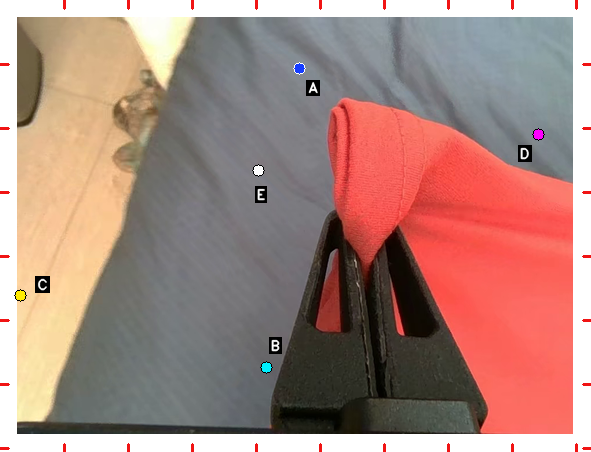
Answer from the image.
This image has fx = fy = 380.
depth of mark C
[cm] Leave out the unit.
74.7

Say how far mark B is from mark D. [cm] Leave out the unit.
32.4

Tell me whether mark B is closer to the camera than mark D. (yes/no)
yes

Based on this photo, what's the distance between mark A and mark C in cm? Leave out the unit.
72.7

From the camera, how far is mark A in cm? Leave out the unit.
31.5

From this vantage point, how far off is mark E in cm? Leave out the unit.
28.0

